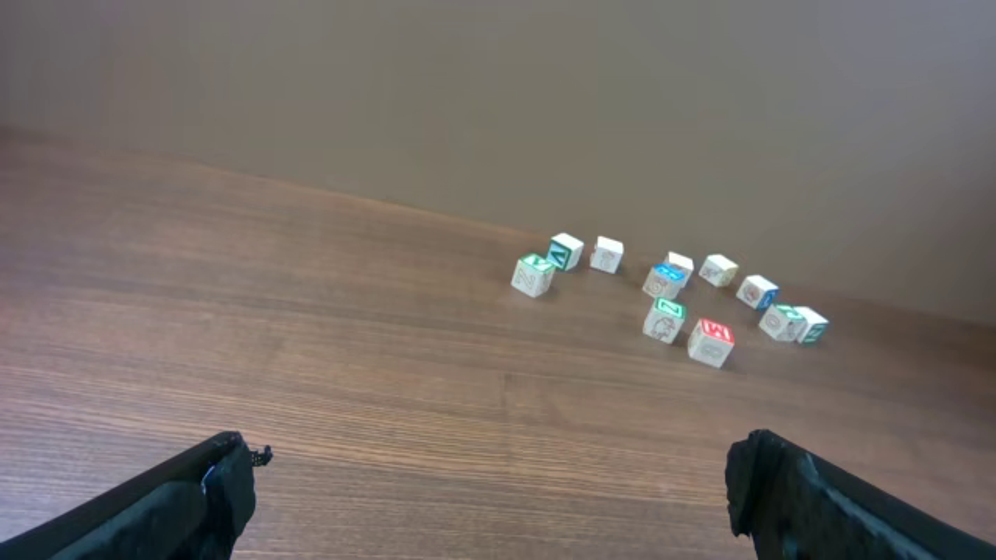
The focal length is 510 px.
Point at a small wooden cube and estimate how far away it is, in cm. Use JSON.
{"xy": [534, 269], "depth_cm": 49.6}
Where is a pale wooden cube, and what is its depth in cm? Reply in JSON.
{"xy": [665, 318], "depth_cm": 48.4}
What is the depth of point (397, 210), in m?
0.60
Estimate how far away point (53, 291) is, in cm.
34.7
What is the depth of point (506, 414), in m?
0.36
